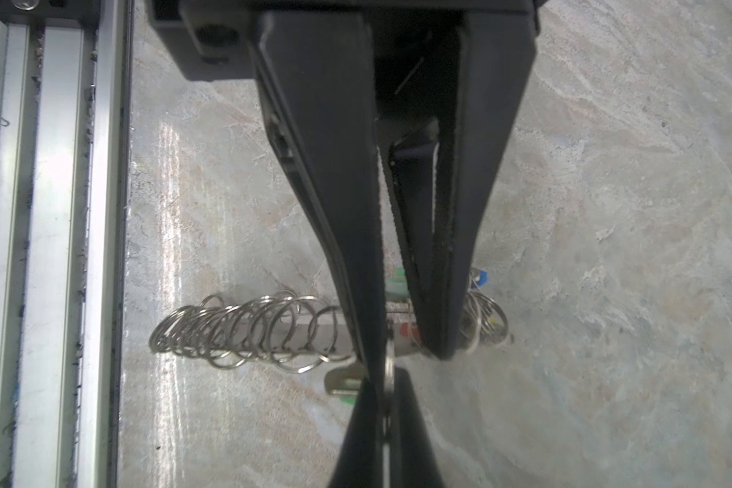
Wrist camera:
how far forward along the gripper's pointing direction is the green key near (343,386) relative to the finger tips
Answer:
9mm
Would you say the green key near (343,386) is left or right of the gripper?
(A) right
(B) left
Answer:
B
